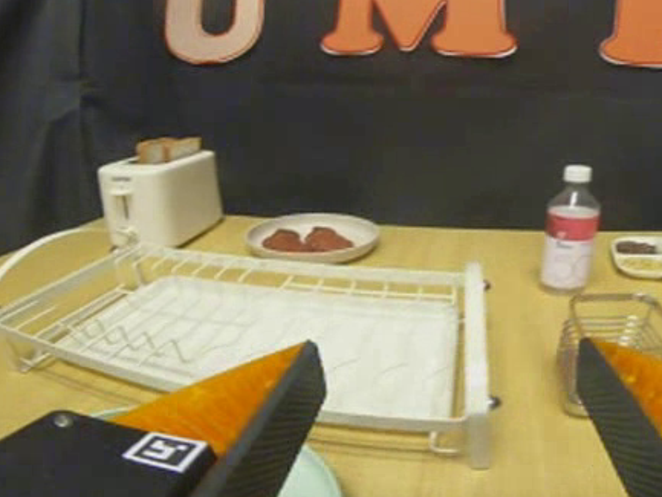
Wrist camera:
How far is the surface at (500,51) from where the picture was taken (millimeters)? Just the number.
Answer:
642
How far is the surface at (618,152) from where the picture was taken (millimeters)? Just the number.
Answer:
629
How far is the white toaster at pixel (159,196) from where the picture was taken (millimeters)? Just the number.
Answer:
640
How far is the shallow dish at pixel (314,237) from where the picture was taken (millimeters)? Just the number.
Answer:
698
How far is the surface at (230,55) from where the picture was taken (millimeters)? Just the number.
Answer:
791
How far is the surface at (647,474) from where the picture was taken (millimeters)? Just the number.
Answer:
74
